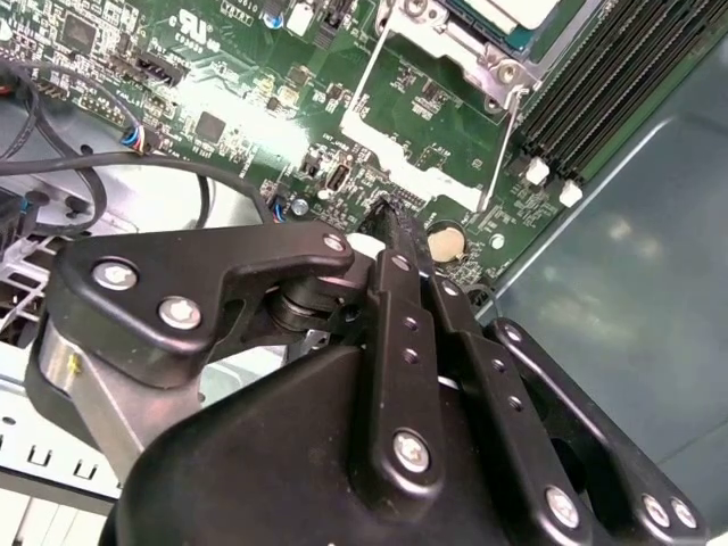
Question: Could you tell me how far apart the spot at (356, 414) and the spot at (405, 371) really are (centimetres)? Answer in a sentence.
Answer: A string stretched from the spot at (356, 414) to the spot at (405, 371) would measure 1.2 centimetres.

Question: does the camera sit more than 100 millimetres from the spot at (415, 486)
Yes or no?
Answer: no

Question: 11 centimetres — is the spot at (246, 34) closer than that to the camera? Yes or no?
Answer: no

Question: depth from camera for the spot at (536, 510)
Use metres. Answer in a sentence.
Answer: Along the camera's viewing axis, the spot at (536, 510) is 0.065 metres out.

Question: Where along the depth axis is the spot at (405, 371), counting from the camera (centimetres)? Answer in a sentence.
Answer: The camera is separated from the spot at (405, 371) by 8.2 centimetres.

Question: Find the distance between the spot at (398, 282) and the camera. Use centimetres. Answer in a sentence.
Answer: The distance between the lens and the spot at (398, 282) is 11.7 centimetres.

